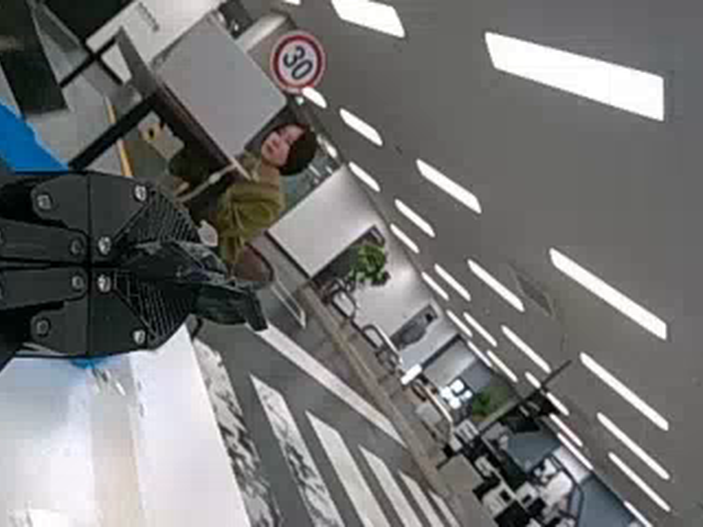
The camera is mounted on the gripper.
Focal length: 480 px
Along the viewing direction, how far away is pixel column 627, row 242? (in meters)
3.476 m
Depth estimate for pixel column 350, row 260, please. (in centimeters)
756.6 cm
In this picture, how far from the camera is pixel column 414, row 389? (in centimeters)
757.6 cm
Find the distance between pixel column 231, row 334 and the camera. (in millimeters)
3639 mm
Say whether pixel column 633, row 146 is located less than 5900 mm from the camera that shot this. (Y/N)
Y
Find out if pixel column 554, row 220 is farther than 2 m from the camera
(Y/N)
Y
